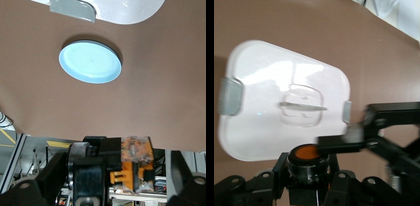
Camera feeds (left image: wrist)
**Question:** what sideways move puts the gripper in line with the switch located at (133, 165)? Report lengths in inches.
**Answer:** 0.5 inches right

